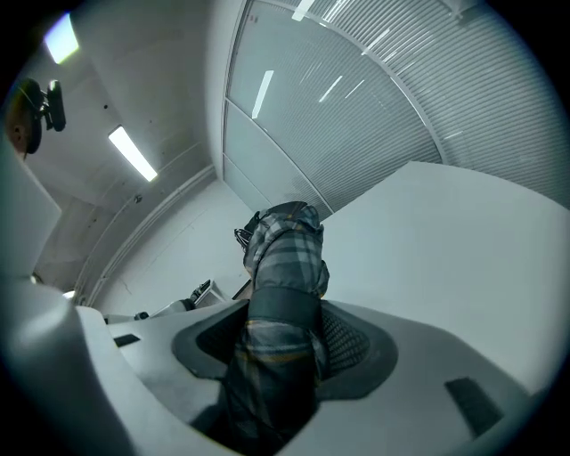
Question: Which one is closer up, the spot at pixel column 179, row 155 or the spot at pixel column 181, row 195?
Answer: The spot at pixel column 179, row 155.

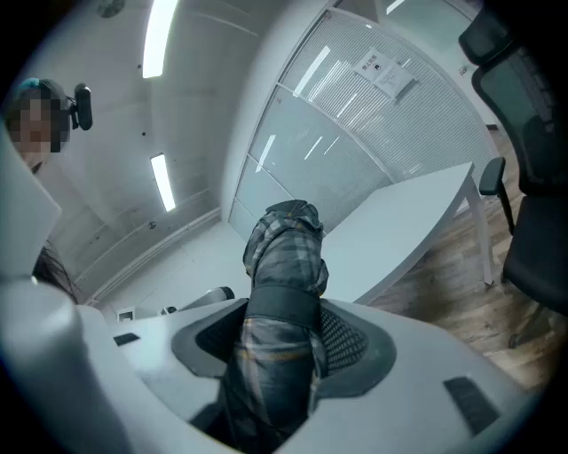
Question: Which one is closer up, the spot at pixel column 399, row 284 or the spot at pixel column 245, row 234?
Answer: The spot at pixel column 399, row 284.

